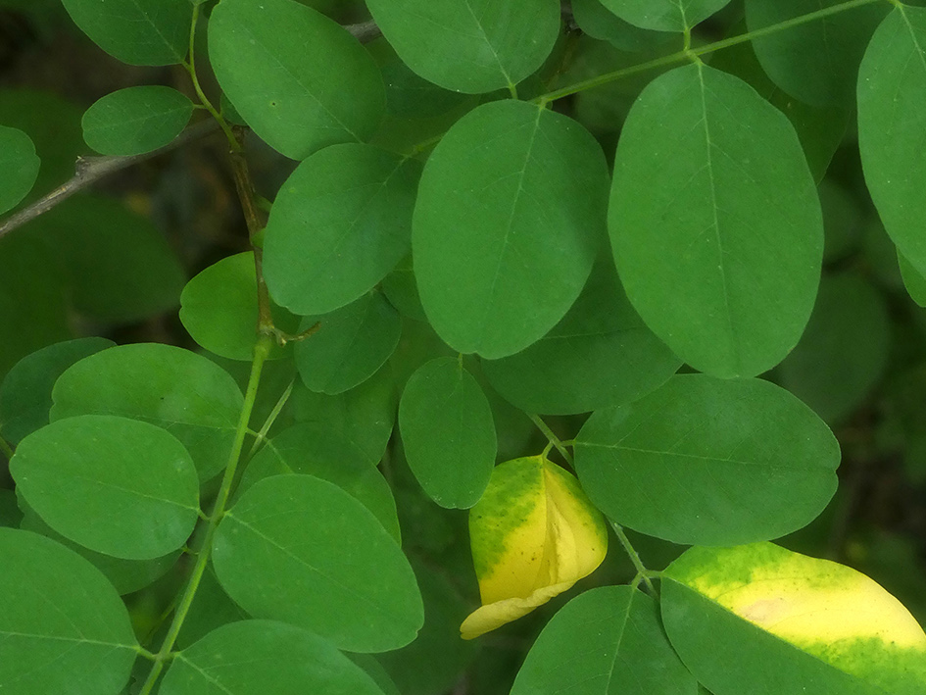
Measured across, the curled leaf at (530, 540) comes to 0.7 in.
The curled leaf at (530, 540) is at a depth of 9.2 in.
